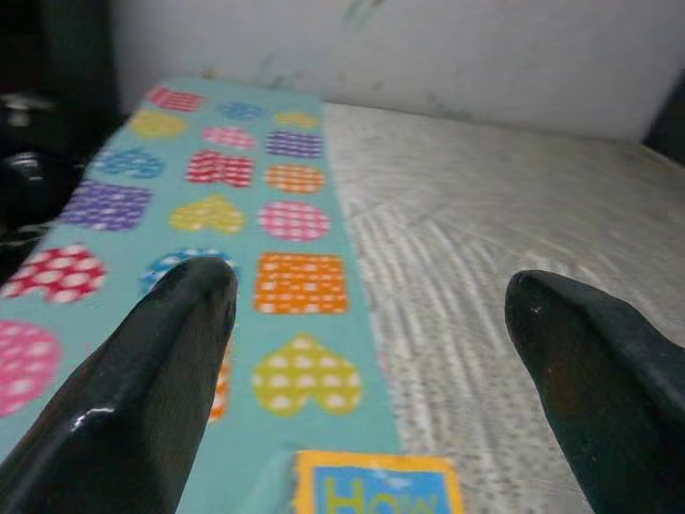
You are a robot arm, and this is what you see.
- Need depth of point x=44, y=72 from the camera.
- Close to 886 mm.
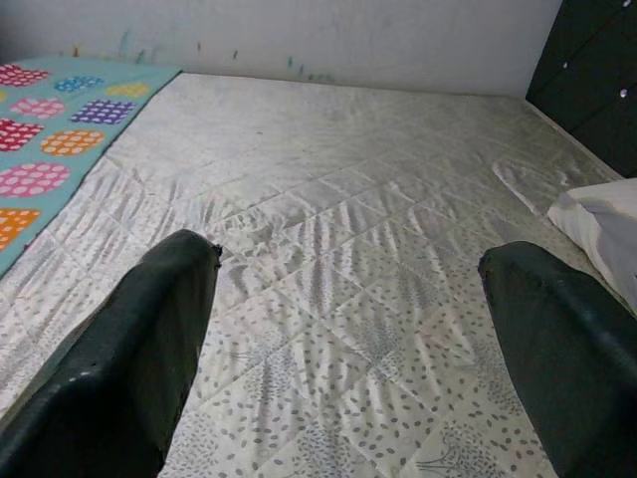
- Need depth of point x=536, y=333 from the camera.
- Close to 79 mm.
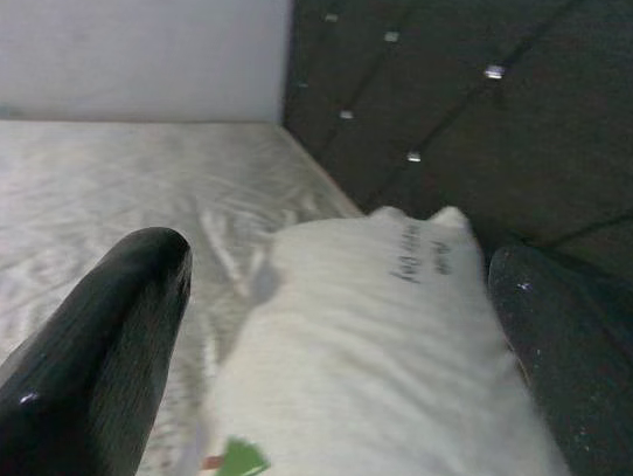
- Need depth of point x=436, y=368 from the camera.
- Close to 408 mm.
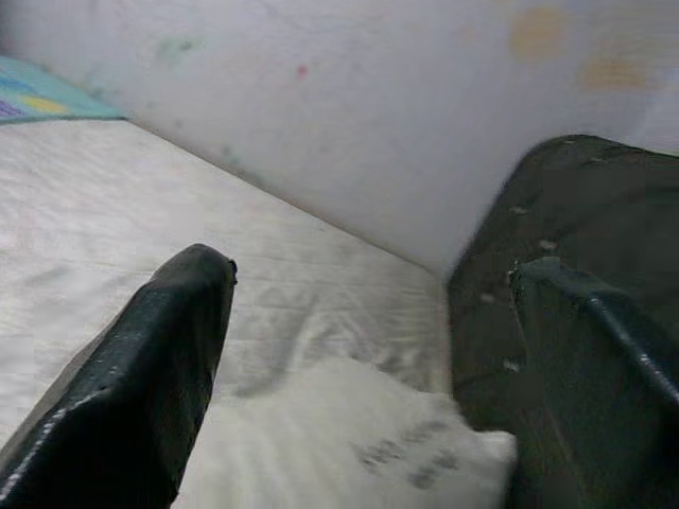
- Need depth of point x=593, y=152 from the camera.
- Close to 849 mm.
